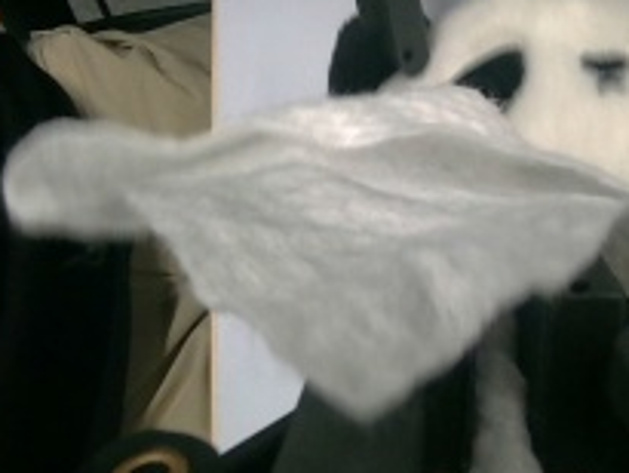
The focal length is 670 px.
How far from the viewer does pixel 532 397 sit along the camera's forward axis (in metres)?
0.076

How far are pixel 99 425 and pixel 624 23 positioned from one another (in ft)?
1.016

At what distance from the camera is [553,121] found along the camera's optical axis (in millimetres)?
93

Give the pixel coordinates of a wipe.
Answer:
[357,234]

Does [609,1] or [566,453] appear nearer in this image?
[566,453]

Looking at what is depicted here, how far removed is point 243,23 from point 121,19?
0.996 ft

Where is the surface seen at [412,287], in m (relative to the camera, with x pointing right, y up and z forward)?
(0.011, -0.006, 0.073)

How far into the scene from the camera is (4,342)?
31.3cm

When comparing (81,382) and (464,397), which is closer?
(464,397)

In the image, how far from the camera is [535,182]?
0.080m

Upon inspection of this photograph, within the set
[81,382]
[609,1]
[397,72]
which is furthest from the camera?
[81,382]

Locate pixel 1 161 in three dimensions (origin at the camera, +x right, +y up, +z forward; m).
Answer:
(-0.145, 0.036, 0.337)

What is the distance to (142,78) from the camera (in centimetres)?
39.5

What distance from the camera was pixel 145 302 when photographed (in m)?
0.374

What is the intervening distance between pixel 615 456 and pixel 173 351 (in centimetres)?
32.8

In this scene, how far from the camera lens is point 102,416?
0.348m

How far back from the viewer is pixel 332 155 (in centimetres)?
8.4

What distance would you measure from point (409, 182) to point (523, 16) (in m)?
0.064
